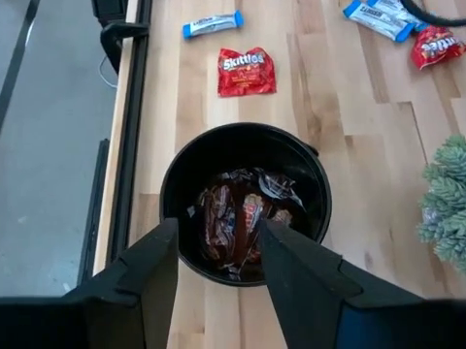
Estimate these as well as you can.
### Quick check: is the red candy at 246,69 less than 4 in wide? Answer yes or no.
Yes

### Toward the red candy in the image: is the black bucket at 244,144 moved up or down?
up

